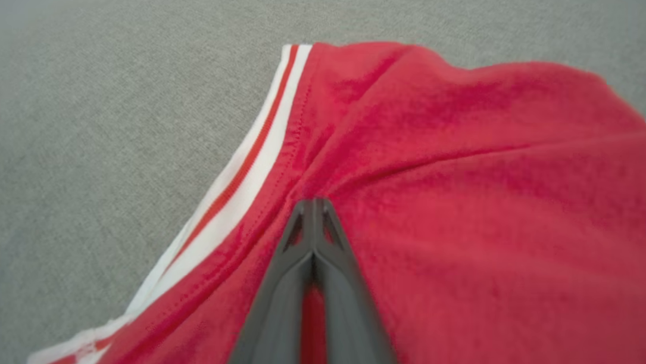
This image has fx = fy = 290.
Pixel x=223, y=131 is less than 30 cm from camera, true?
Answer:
yes
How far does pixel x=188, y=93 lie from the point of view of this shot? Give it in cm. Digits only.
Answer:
16.9
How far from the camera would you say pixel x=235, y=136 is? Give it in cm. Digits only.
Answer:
15.3
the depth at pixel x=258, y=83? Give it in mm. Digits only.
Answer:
169
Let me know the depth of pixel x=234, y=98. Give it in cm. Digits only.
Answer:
16.6
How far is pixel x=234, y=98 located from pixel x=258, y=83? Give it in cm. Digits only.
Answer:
1.6
